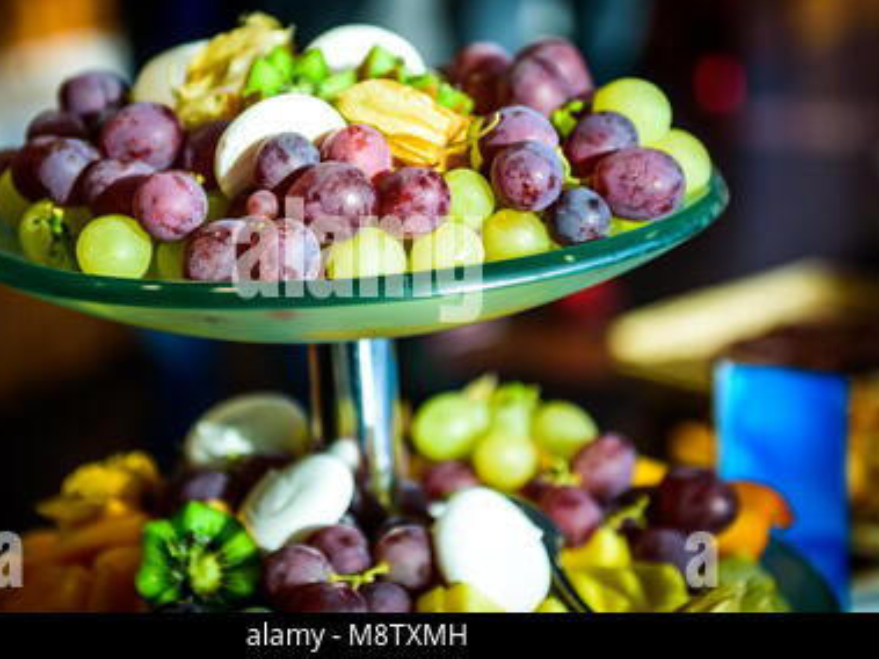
| the surface at (525, 191) to the blue object at (792, 453) dist | 0.23 metres |
| the surface at (652, 221) distance from lens | 0.53 metres |
| closer to camera (the blue object vs the surface at (137, 121)) | the surface at (137, 121) |
| estimated 3D distance, the white egg-shaped fruit at (263, 128) to the tiered glass stand at (339, 314) | 0.08 metres |
